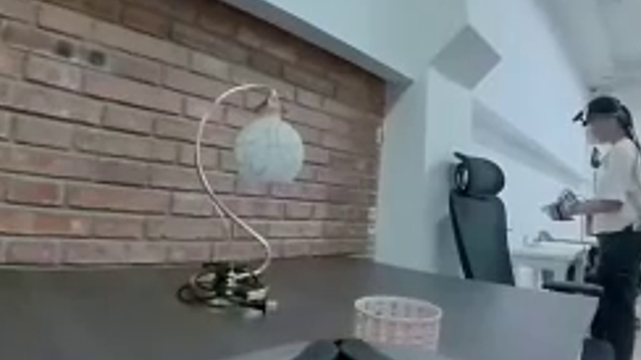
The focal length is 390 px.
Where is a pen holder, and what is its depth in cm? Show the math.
Location: (397, 321)
Endpoints: (352, 319), (439, 324)
Apparent size = sqrt((439 - 352)^2 + (324 - 319)^2) = 87 px
Real size: about 8.3 cm
Distance = focal length * real size / apparent size = 390 * 8.3 / 87 = 37.2 cm
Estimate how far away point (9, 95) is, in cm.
64.8
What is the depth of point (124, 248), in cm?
81.2
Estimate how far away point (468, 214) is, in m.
1.398
